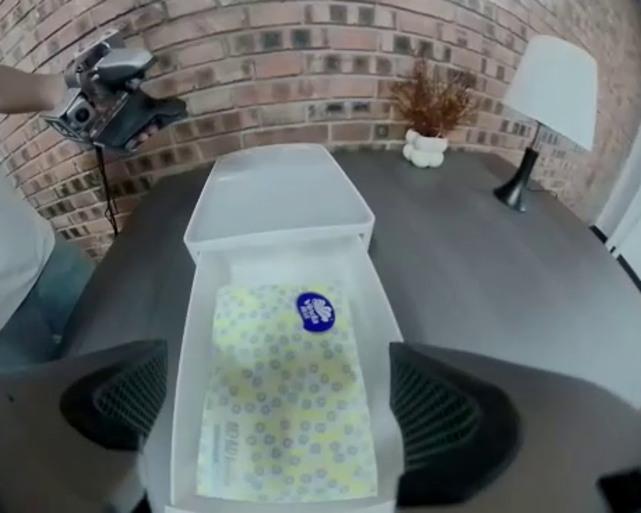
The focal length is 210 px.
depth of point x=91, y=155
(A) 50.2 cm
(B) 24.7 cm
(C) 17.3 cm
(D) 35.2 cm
D
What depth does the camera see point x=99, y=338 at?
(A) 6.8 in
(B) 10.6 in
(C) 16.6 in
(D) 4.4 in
A
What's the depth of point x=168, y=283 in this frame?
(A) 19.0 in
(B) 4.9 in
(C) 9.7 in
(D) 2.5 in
C
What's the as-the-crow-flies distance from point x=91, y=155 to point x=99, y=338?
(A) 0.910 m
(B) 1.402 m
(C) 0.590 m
C
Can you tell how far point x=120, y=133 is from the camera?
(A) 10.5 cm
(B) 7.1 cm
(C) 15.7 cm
C
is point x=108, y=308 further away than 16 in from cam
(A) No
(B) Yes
A
